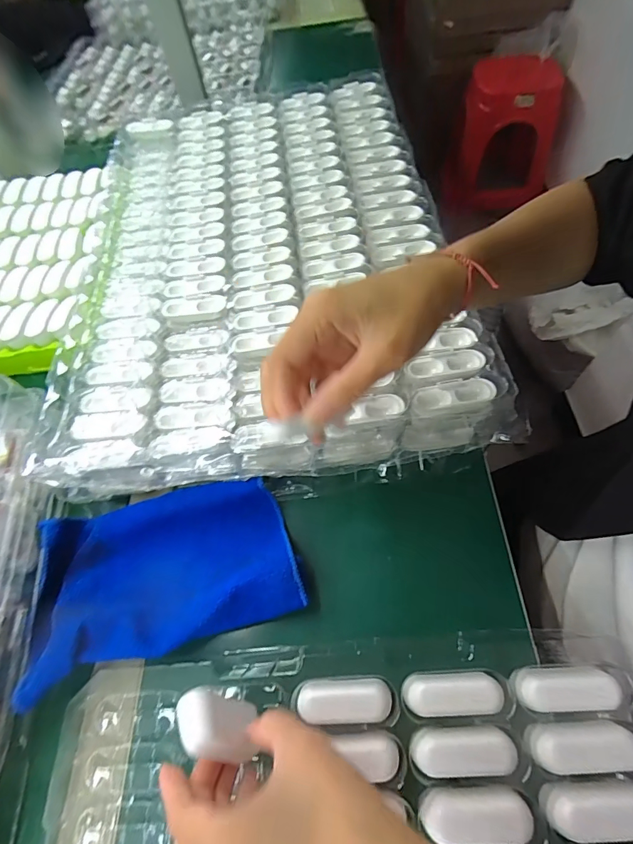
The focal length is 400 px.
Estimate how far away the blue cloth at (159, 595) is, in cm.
33.0
